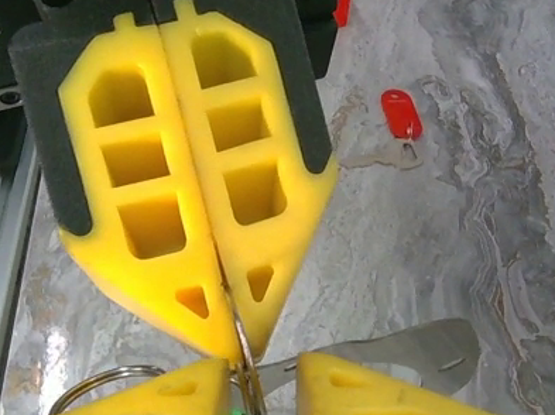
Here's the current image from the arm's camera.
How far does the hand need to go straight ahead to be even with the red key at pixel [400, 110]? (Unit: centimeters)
Approx. 29.9cm
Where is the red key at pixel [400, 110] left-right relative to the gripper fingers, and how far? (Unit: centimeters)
9.9cm to the right
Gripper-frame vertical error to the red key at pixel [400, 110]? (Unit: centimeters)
5.3cm down
